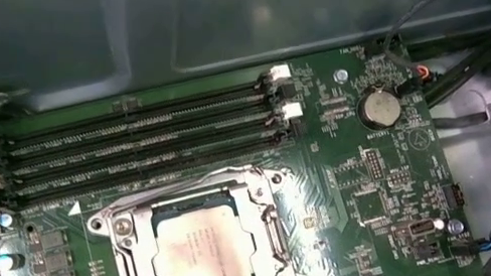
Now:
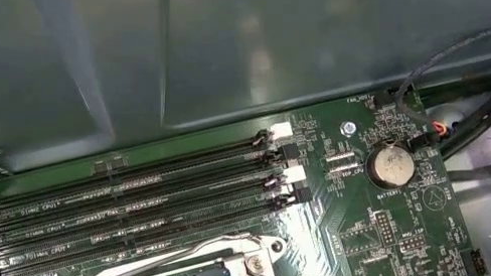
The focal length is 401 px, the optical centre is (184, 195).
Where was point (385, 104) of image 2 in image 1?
[375, 54]
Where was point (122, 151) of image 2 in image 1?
[136, 93]
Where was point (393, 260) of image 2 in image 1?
[382, 193]
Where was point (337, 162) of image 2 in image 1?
[331, 106]
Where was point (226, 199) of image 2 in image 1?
[231, 137]
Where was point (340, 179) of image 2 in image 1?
[334, 121]
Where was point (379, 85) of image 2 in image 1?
[369, 36]
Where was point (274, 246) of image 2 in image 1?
[273, 179]
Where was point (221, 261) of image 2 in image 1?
[227, 189]
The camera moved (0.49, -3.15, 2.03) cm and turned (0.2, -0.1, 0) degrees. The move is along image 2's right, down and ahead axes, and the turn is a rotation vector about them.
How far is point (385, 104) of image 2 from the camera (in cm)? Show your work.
Same point in image 1: (375, 54)
Lens distortion: small
Corrected for the turn = (375, 54) rotated by (-0.2, 0.1, 0) degrees = (376, 55)
Shift in y = 55 - 104 = -49 px
Pixels from centre = 55 - 195 = -140 px
Depth = (focal length · move down - pixels from centre · move ahead) / shift = (401 · (-3.15) - (-140) · 2.03) / (-49) = (-1263.15 - (-284.2)) / (-49) = -978.95 / (-49) = 20.0 cm
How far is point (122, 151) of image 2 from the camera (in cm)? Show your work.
Same point in image 1: (136, 93)
Lens distortion: small
Corrected for the turn = (136, 93) rotated by (-0.2, 0.1, 0) degrees = (137, 95)
Shift in y = 95 - 151 = -56 px
Pixels from centre = 95 - 195 = -100 px
Depth = (focal length · move down - pixels from centre · move ahead) / shift = (401 · (-3.15) - (-100) · 2.03) / (-56) = (-1263.15 - (-203)) / (-56) = -1060.15 / (-56) = 18.9 cm
